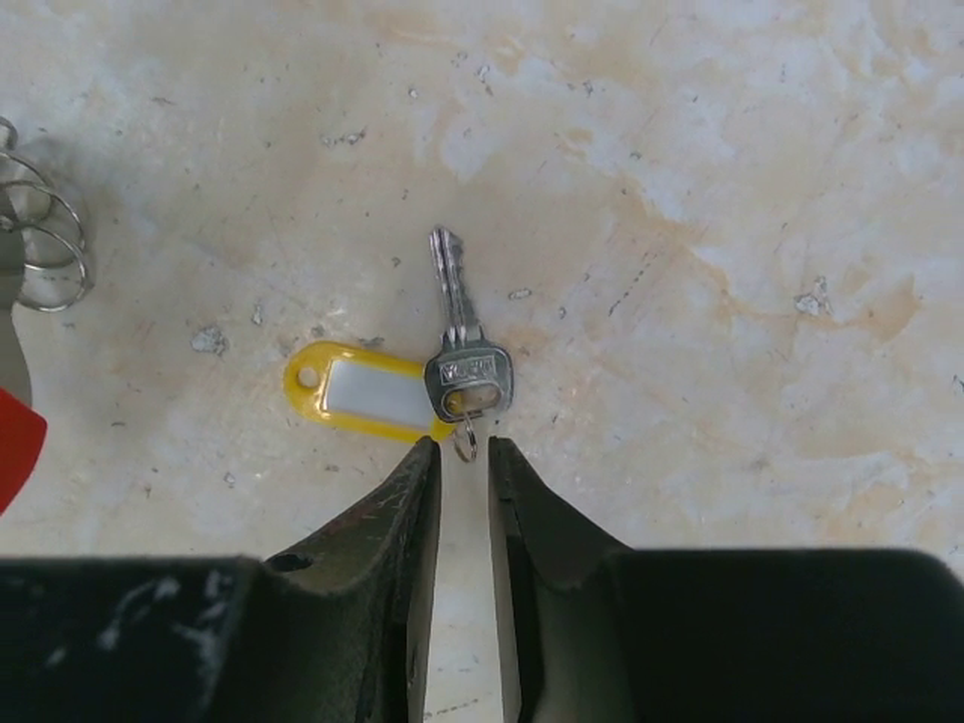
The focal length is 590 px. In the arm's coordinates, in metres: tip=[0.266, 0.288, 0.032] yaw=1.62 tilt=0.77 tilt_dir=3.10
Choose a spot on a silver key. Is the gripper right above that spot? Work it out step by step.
Silver key: pixel (470, 375)
Spot straight below the gripper: (462, 430)
Gap right in the image ≈ 0.002 m
Gap up in the image ≈ 0.016 m
Image right, in the arm's axes = (cos(yaw), sin(yaw)) = (cos(1.62), sin(1.62)) = (-0.049, 0.999)
Image up, in the arm's axes = (-sin(yaw), cos(yaw)) = (-0.999, -0.049)
Move = gap right * image right + gap up * image up = 0.002 * (-0.049, 0.999) + 0.016 * (-0.999, -0.049) = (-0.016, 0.001) m
Target = tip + move = (0.266, 0.288) + (-0.016, 0.001) = (0.250, 0.289) m
Length of the move = sqrt((-0.016)^2 + 0.001^2) = 0.016 m
Lined up (within 0.02 m)? 0.016 < 0.02, so yes
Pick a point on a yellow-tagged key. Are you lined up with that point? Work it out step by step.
Yellow-tagged key: pixel (339, 384)
Spot straight below the gripper: (462, 430)
Gap right in the image ≈ -0.034 m
Gap up in the image ≈ 0.014 m
Image right, in the arm's axes = (cos(yaw), sin(yaw)) = (cos(1.62), sin(1.62)) = (-0.049, 0.999)
Image up, in the arm's axes = (-sin(yaw), cos(yaw)) = (-0.999, -0.049)
Move = gap right * image right + gap up * image up = -0.034 * (-0.049, 0.999) + 0.014 * (-0.999, -0.049) = (-0.012, -0.035) m
Target = tip + move = (0.266, 0.288) + (-0.012, -0.035) = (0.254, 0.253) m
Length of the move = sqrt((-0.012)^2 + (-0.035)^2) = 0.037 m
Lined up (within 0.02 m)? 0.037 >= 0.02, so no
